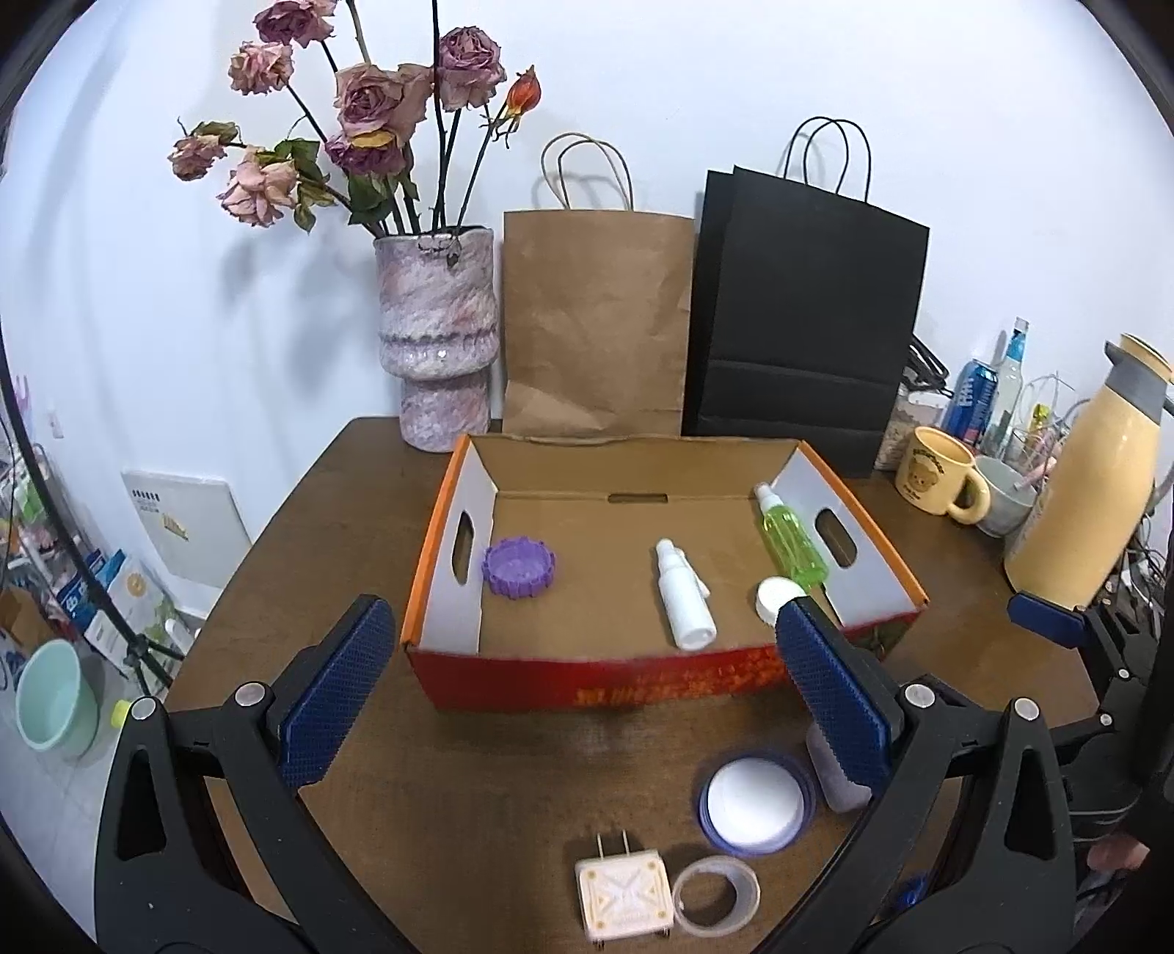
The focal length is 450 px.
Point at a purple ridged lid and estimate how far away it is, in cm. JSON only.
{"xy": [517, 567], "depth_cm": 32.2}
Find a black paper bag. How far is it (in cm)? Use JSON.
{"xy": [803, 323], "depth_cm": 41.2}
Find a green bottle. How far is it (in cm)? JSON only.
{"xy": [791, 539], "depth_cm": 35.4}
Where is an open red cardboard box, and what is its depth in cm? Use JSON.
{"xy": [587, 686], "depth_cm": 22.3}
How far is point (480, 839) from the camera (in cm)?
17.1
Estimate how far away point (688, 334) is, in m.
0.476
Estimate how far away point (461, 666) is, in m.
0.206
